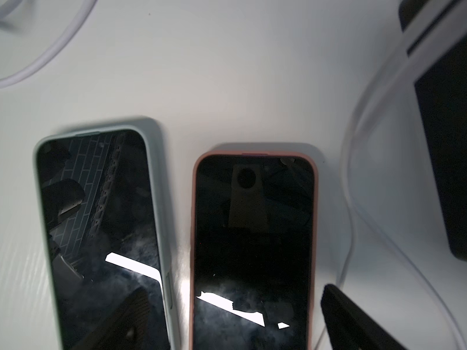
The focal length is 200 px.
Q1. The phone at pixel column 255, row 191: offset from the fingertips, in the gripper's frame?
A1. right: 1.5 cm / up: 3.0 cm / forward: 4.0 cm

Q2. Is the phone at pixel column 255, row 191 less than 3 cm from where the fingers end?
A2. no

